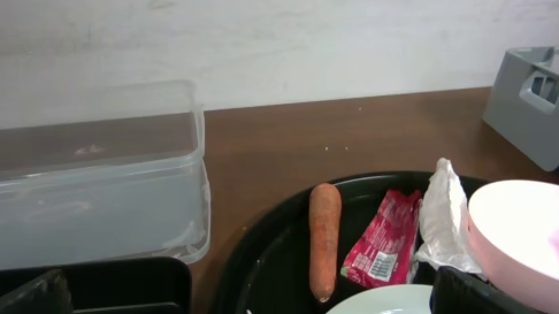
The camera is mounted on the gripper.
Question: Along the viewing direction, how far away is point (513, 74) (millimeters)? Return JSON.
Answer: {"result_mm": 514}

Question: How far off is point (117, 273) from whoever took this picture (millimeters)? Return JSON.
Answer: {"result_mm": 274}

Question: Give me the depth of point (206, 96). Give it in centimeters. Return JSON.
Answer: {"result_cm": 61.6}

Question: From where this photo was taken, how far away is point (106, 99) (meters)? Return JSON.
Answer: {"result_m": 0.430}

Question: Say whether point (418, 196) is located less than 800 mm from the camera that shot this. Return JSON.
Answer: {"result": true}

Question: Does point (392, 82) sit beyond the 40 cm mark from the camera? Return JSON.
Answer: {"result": true}

